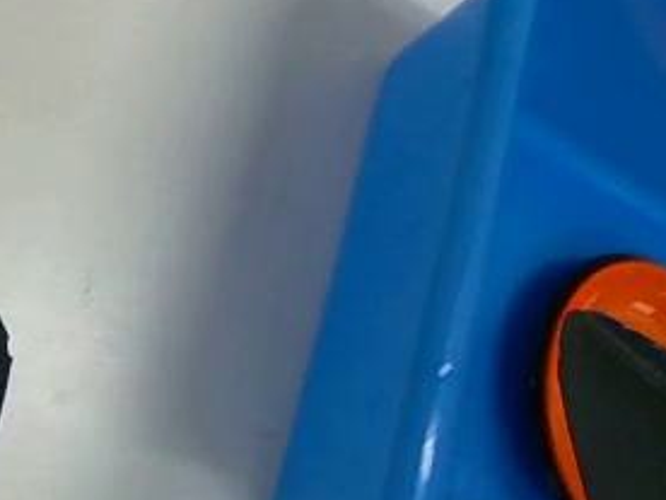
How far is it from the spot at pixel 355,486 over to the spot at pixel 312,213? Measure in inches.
about 5.6in
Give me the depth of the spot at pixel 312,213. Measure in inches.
about 16.6in
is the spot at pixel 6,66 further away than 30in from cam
nope
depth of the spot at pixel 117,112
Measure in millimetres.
about 377mm
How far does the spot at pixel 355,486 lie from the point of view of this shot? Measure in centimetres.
about 31.7cm
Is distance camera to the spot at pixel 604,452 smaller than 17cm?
yep
